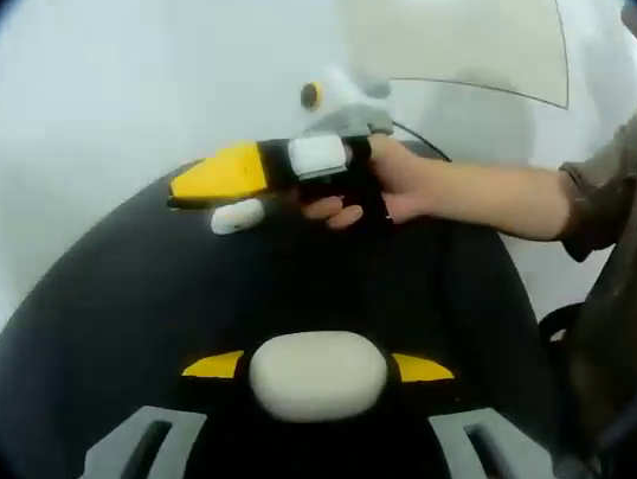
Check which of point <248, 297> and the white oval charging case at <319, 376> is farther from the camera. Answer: Point <248, 297>
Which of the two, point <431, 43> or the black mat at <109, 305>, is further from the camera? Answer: Point <431, 43>
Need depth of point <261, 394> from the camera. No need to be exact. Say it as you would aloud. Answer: Seventy-six millimetres
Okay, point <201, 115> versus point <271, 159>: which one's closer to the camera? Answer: Point <271, 159>
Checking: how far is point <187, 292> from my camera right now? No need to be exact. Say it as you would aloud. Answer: One hundred eighty-four millimetres
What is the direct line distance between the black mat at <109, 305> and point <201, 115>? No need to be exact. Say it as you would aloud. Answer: Five hundred eighty-two millimetres
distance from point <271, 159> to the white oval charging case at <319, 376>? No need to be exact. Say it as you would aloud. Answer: One hundred six millimetres
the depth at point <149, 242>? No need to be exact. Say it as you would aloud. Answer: Two hundred sixty-seven millimetres
